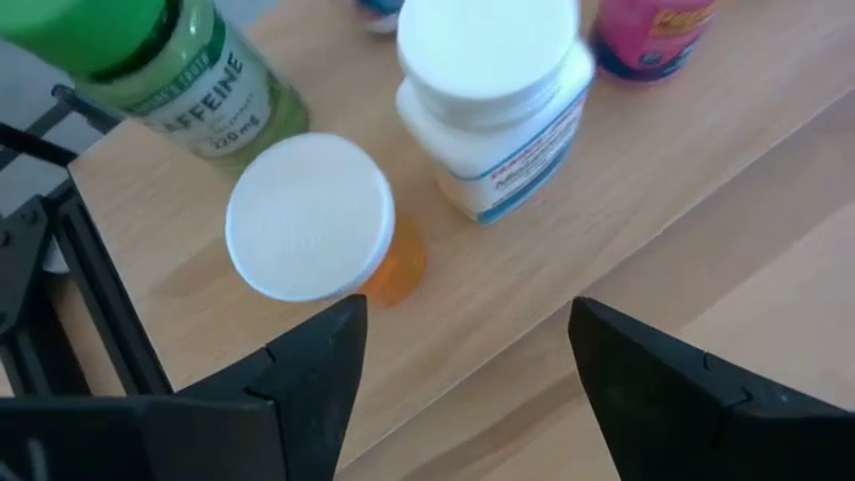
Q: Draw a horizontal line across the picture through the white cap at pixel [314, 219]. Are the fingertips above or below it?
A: below
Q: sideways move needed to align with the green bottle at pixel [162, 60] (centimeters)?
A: 8 centimeters to the left
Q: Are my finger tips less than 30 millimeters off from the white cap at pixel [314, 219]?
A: no
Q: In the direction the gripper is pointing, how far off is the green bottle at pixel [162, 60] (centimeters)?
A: approximately 3 centimeters
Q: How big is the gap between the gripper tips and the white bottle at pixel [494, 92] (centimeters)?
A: approximately 5 centimeters
